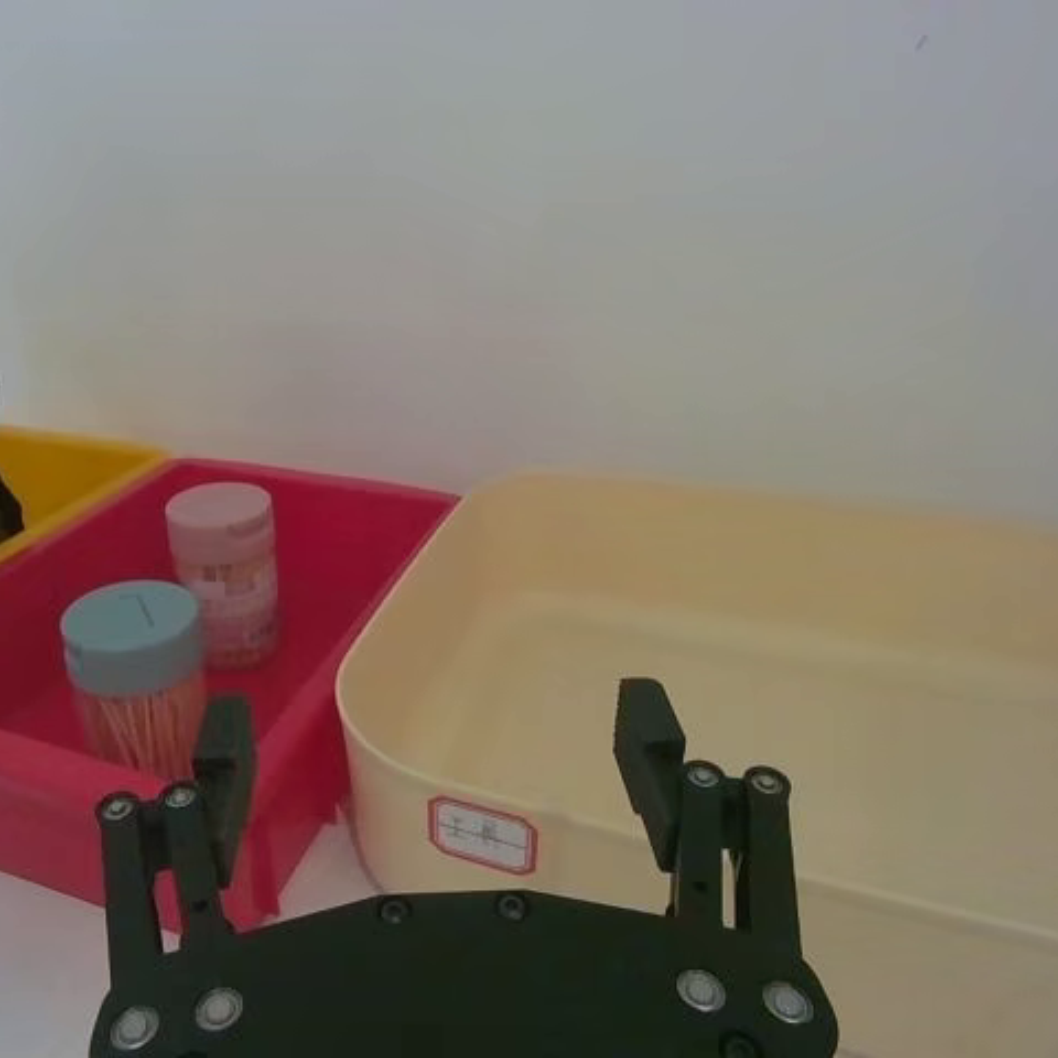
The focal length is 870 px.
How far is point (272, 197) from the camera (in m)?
0.49
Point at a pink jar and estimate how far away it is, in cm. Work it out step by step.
Position in the image: (217, 523)
Edges: (216, 483), (233, 667)
Span in the image = √((233 − 216)² + (667 − 483)²) = 185 px
Real span ≈ 8.9 cm
Depth = focal length × real span ÷ span in the image = 870 × 8.9 ÷ 185 = 41.9 cm
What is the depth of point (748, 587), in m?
0.44
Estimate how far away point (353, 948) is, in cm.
10.8
